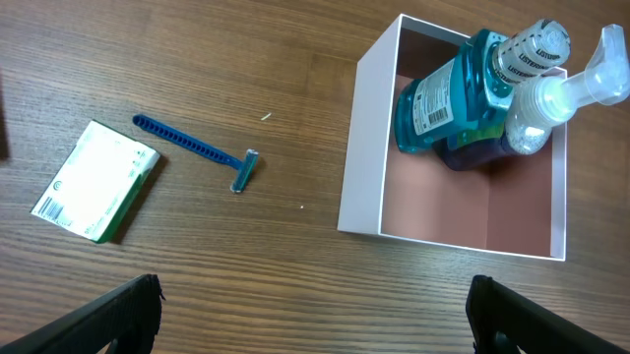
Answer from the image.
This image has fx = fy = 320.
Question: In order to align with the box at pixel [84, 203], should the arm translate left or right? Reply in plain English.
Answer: The box at pixel [84, 203] is positioned to the gripper's left.

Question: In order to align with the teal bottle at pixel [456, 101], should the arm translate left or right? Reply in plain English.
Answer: The teal bottle at pixel [456, 101] is positioned to the gripper's right.

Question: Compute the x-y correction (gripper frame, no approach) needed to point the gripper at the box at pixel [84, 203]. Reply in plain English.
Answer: To line the gripper up with the box at pixel [84, 203] in its own frame, it should move 7.2 inches left and 2.2 inches down.

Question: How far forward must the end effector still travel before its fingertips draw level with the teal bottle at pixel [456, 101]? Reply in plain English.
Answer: Counting only the direction the gripper points, the teal bottle at pixel [456, 101] is ahead of the jaw tips by 7.5 inches.

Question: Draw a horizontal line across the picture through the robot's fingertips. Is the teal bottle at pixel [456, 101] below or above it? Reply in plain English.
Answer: In the picture, the teal bottle at pixel [456, 101] is above the robot's fingertips.

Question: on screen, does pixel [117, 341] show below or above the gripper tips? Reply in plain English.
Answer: Pixel [117, 341] appears below the gripper tips in the picture.

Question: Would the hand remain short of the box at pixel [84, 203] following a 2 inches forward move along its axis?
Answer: Yep.

